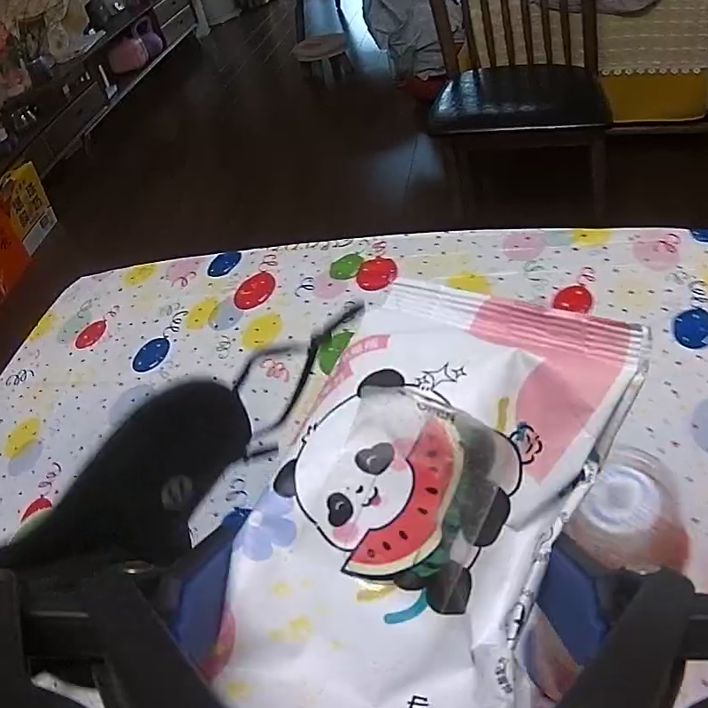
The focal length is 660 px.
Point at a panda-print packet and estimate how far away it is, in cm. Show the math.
Position in the image: (418, 501)
Edges: (280, 461), (544, 563)
Size in the image = √((544 − 280)² + (563 − 461)²) = 283 px
Actual size ≈ 5.7 cm
Depth = focal length × actual size / size in the image = 660 × 5.7 / 283 = 13.3 cm
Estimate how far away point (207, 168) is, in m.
2.47
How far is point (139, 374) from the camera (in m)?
0.59
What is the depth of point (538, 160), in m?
1.79
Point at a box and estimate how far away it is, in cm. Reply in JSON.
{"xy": [19, 194], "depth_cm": 223.7}
